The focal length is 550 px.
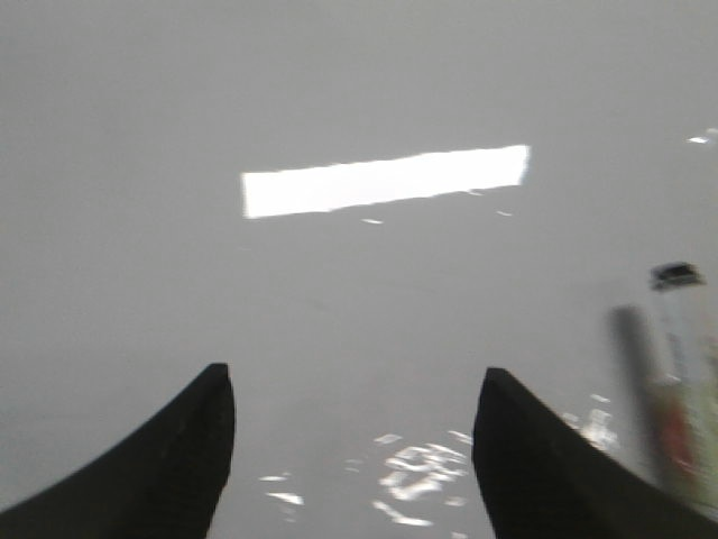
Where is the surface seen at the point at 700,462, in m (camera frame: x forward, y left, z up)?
(0.216, -0.132, -0.083)

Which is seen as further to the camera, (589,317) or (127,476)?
(589,317)

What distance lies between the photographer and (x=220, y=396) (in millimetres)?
99

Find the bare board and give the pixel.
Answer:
[359, 291]

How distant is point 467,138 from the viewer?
260 millimetres

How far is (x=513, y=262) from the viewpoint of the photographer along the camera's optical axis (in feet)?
0.786

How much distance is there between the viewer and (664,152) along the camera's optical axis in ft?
0.884

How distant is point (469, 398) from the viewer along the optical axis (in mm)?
220

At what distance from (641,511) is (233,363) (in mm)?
170

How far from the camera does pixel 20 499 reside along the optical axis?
18.9 centimetres

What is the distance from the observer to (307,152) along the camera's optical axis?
0.250 metres

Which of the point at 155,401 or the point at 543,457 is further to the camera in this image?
the point at 155,401

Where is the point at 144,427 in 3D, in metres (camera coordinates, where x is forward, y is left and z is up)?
(0.083, 0.032, -0.027)

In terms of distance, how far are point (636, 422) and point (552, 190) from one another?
0.103 meters

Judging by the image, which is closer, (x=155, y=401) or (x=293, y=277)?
(x=155, y=401)

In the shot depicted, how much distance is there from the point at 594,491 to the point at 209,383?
6.5 centimetres

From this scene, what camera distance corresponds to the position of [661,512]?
0.223 ft
